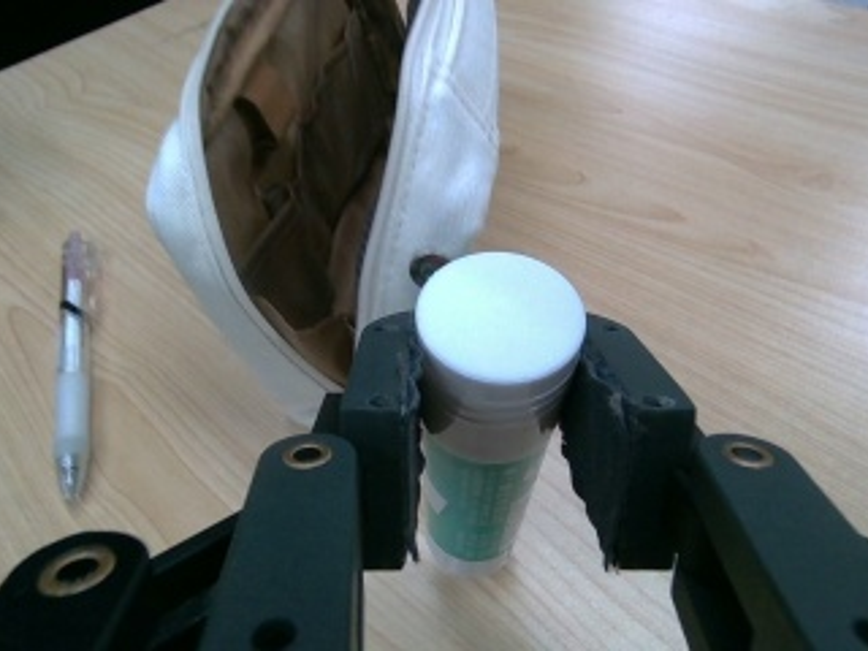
<question>Work out how far the tabletop near (790, 231) is from the camera's viewpoint. Give it in cm.</question>
<answer>25.0 cm</answer>
<question>Quick one: depth of the white cap near (497, 394), in cm?</question>
<answer>8.4 cm</answer>
<question>What's the white cap near (497, 394)'s width, in cm?</question>
<answer>2.4 cm</answer>
<question>What is the Euclidean distance between the pouch near (318, 204) and the white cap near (497, 394), in cm?</question>
<answer>18.0 cm</answer>
